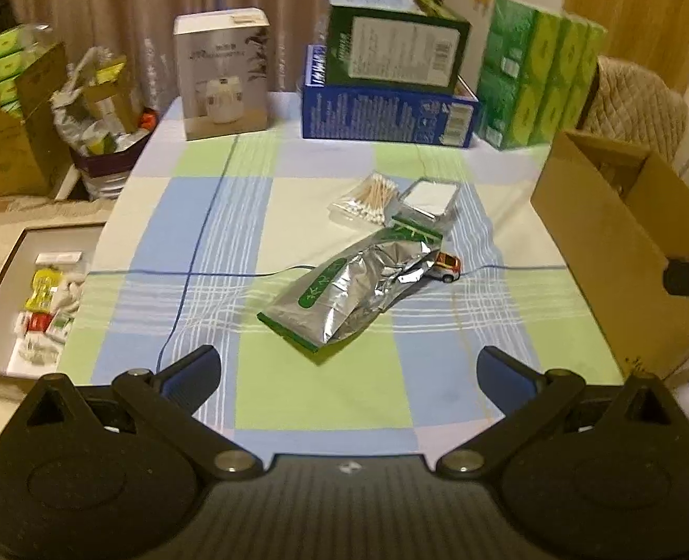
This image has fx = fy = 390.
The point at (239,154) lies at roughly 54.5 cm from the camera.
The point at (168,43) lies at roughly 124.7 cm from the camera.
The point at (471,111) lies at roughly 55.8 cm from the camera.
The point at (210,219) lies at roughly 45.4 cm from the camera.
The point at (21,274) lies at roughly 61.1 cm from the camera.
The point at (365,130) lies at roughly 58.0 cm from the camera.
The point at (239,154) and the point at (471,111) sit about 36.9 cm from each other.
